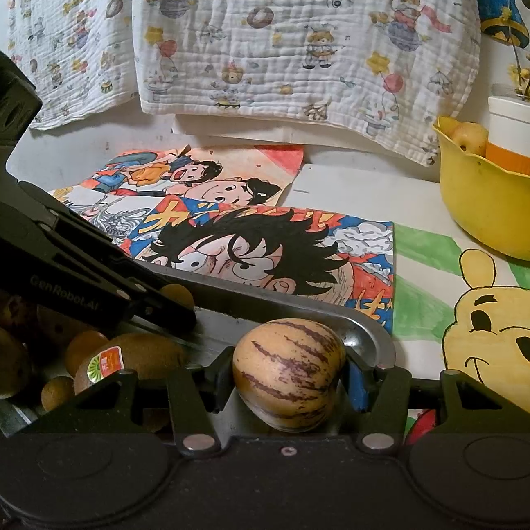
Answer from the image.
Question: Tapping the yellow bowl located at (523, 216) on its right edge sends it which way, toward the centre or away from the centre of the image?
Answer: toward the centre

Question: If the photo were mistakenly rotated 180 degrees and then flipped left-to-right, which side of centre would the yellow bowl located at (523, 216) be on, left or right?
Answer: right

